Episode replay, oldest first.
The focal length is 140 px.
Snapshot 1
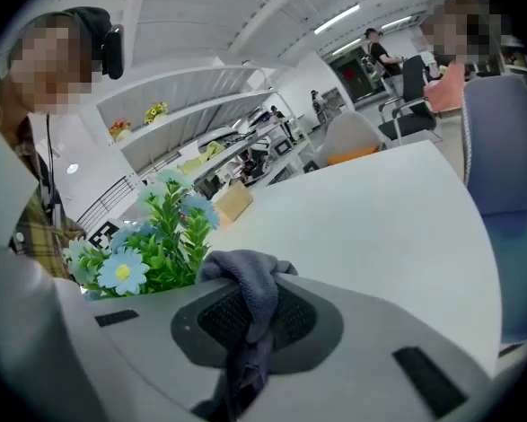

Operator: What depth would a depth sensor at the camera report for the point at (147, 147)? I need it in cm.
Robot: 76.1
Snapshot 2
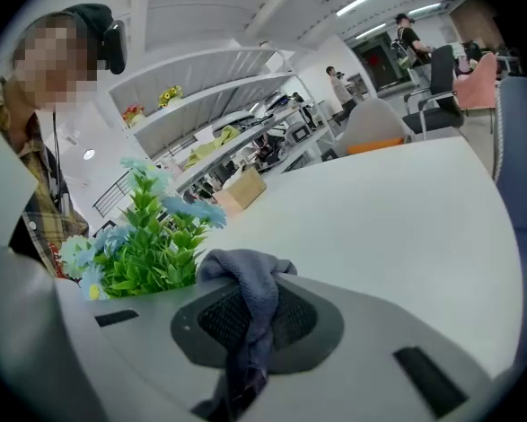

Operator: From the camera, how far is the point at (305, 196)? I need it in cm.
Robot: 26.9
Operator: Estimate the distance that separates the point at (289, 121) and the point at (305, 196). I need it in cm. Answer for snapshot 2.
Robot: 217.6
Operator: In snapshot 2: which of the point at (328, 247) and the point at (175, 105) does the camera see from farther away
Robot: point at (175, 105)
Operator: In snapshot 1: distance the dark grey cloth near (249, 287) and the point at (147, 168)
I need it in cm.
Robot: 152.3
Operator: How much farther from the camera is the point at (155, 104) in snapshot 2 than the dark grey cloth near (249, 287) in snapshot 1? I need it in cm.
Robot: 78.7
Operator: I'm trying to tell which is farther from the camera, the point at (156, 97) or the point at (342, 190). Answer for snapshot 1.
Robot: point at (156, 97)
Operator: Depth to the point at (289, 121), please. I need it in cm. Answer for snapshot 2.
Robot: 190.6
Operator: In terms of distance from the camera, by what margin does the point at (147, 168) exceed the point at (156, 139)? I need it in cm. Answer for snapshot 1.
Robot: 25.2
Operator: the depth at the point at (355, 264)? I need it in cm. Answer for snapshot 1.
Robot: 12.0
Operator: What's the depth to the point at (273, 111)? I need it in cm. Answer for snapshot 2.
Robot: 128.2
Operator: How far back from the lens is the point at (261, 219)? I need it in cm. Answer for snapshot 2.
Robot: 30.3
